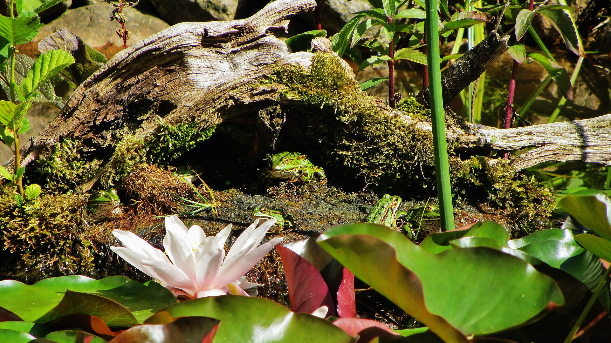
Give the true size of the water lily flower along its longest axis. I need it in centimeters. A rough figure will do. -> About 14 centimeters
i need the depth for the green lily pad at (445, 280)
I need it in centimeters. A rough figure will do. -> About 28 centimeters
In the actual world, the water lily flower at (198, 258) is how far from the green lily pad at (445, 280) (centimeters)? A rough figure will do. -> About 20 centimeters
